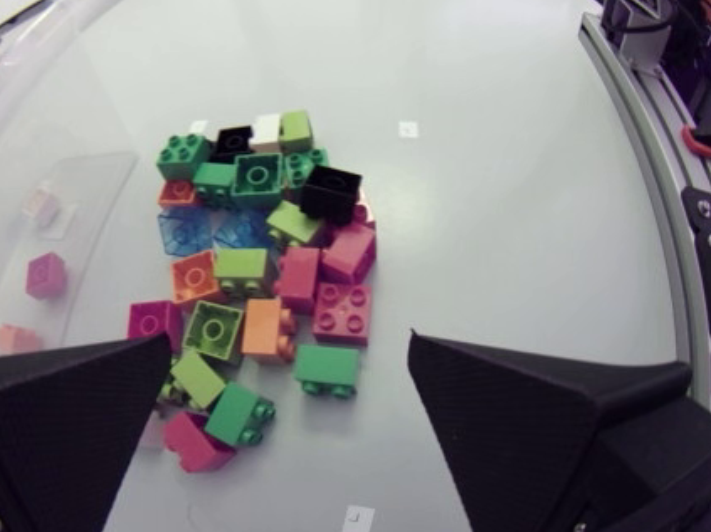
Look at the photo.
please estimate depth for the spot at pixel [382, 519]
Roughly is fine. Estimated at 18 cm.
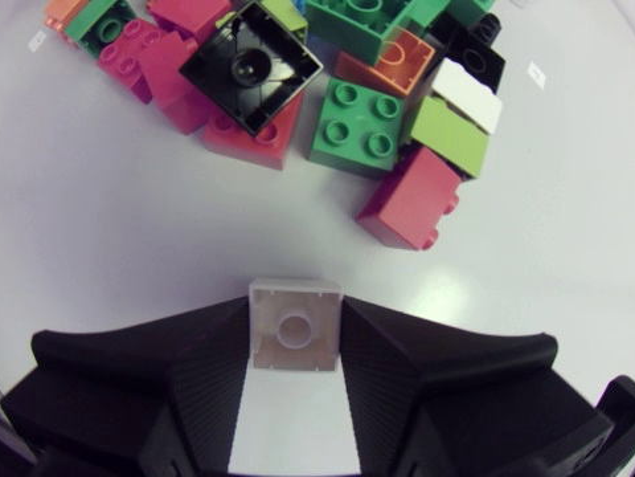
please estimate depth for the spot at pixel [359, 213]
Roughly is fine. Estimated at 13 cm.
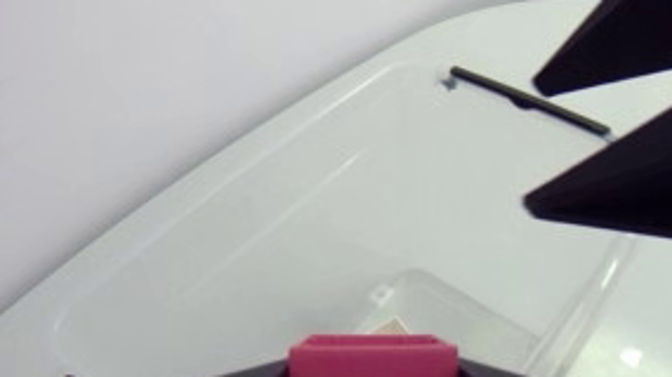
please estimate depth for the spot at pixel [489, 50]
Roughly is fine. Estimated at 69 cm.
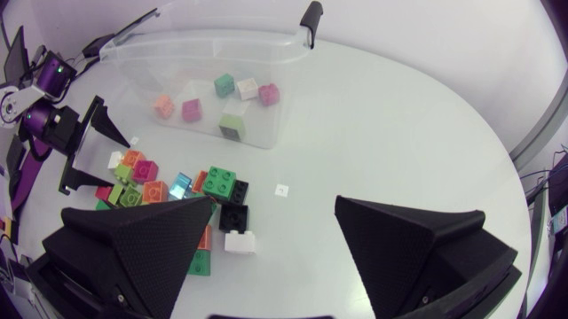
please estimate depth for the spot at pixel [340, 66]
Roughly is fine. Estimated at 43 cm.
